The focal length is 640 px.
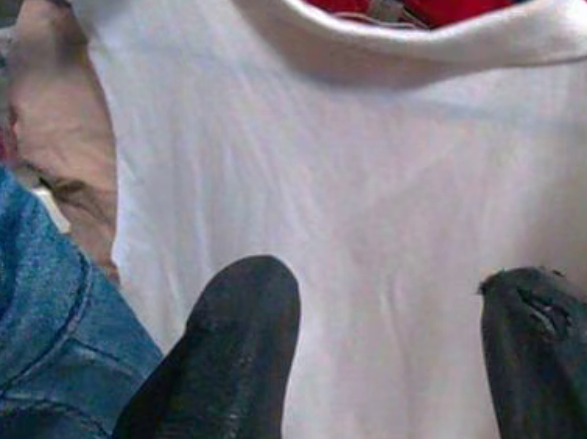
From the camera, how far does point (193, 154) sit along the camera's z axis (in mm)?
376

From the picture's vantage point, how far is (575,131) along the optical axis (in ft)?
0.949

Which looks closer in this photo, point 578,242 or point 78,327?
point 78,327

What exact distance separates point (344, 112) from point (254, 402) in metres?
0.277

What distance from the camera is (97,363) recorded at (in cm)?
17.2

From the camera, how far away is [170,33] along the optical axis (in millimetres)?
344

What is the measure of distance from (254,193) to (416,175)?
95mm

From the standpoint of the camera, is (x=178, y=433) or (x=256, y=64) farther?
(x=256, y=64)

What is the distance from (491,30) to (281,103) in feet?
0.390

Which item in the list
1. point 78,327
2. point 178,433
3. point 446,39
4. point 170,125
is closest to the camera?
point 178,433

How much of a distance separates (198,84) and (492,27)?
0.529 feet

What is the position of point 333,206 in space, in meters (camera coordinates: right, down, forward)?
(0.024, -0.007, 0.366)

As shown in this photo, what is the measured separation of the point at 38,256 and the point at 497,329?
11.8cm

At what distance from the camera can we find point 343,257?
15.02 inches

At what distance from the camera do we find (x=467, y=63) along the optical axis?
28.6 centimetres

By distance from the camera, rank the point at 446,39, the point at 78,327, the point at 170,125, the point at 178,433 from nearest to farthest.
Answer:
the point at 178,433 < the point at 78,327 < the point at 446,39 < the point at 170,125

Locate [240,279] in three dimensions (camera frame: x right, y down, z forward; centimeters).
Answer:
(-0.7, 0.8, 9.0)

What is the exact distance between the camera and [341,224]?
371 mm

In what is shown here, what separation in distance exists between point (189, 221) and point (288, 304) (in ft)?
1.033

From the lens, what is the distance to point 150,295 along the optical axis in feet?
1.407

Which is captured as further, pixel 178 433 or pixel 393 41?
pixel 393 41

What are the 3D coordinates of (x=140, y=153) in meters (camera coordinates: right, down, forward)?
(-0.091, -0.040, 0.390)

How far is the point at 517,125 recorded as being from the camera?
0.987 feet
